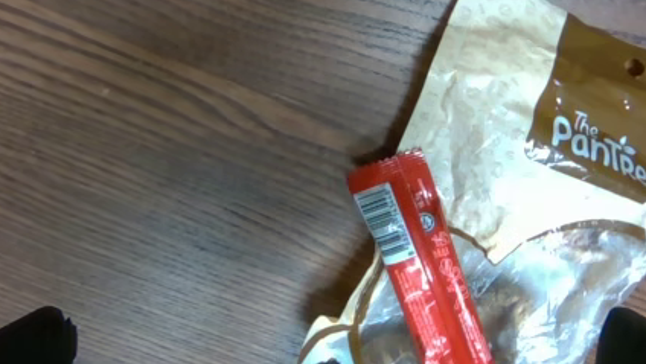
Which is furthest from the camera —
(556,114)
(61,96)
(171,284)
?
(171,284)

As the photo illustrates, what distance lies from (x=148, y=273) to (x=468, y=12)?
18.4 cm

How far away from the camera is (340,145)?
0.706 ft

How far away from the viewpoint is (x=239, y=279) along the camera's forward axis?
23.8cm

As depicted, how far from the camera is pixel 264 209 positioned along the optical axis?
22.6 centimetres

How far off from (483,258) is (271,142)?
0.103 m

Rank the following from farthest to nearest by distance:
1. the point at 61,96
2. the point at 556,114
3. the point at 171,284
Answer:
the point at 171,284 → the point at 61,96 → the point at 556,114

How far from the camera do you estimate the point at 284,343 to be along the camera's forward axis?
249 millimetres

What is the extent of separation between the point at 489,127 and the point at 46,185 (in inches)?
7.61

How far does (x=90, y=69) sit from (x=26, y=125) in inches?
1.56

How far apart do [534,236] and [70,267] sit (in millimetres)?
210

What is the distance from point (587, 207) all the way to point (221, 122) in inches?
6.05

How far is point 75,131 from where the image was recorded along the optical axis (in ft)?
0.704

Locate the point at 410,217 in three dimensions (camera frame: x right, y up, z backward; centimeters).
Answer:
(3.6, -1.4, -20.2)

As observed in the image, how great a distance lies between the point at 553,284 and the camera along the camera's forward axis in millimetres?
205

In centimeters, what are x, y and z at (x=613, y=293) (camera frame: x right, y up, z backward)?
(12.4, -4.7, -21.1)

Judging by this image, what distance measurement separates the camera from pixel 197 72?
20.5cm

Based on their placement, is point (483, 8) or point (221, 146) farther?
point (221, 146)

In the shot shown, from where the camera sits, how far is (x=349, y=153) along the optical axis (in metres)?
0.216

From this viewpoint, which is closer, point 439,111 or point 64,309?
point 439,111

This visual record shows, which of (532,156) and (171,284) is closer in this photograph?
(532,156)

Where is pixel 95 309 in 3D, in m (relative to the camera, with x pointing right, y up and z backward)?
(-0.111, -0.062, -0.244)

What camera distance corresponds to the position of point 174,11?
197mm
